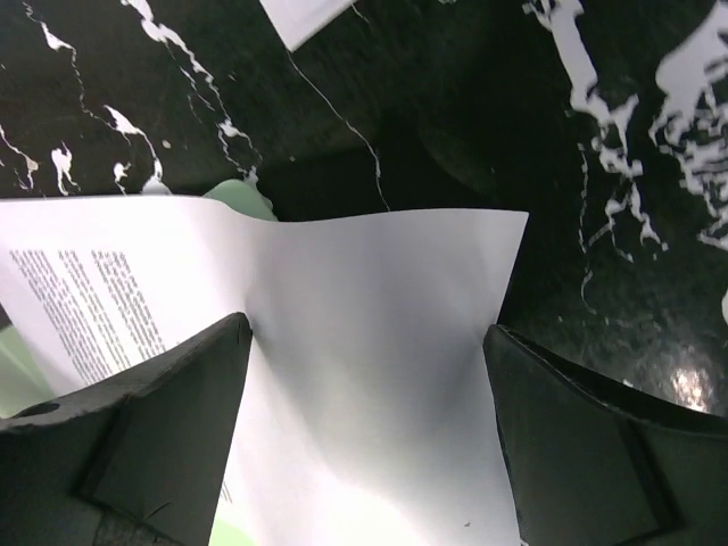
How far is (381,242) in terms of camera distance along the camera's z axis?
14.2cm

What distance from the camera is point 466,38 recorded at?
11.2 cm

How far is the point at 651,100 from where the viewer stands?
106 millimetres

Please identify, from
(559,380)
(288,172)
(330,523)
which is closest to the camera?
(559,380)

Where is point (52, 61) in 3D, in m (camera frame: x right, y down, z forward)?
(-0.113, -0.077, 0.157)

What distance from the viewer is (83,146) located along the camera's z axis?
17.1 cm

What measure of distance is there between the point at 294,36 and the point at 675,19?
9.4cm

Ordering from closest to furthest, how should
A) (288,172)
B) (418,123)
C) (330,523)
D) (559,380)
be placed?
(559,380), (418,123), (288,172), (330,523)

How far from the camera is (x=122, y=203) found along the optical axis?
17.4 centimetres

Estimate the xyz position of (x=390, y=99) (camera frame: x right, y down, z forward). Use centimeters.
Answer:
(0.6, -5.0, 12.6)

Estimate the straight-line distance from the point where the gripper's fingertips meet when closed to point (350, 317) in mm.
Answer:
10

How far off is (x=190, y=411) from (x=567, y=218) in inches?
4.33

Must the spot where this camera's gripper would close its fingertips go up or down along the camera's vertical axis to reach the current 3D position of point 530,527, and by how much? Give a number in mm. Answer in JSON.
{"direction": "down", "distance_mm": 41}

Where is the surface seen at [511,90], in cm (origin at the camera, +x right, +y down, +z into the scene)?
(3.7, -4.9, 11.5)

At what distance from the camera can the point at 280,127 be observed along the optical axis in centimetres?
14.1

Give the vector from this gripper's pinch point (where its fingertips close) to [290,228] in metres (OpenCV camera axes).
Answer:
(-0.024, -0.036, 0.001)

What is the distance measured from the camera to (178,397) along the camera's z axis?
0.307 feet

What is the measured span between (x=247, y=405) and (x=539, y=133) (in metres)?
0.160

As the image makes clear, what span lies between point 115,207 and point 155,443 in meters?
0.125

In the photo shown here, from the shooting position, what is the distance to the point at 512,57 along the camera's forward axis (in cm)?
11.1

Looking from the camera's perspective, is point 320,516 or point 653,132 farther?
point 320,516

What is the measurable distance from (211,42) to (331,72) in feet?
0.132

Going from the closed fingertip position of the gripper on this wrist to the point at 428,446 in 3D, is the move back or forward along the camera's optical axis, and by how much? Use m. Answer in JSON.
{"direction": "forward", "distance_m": 0.026}

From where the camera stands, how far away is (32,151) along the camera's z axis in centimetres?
18.1

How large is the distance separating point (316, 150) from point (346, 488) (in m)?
0.151

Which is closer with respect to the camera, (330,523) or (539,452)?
(539,452)
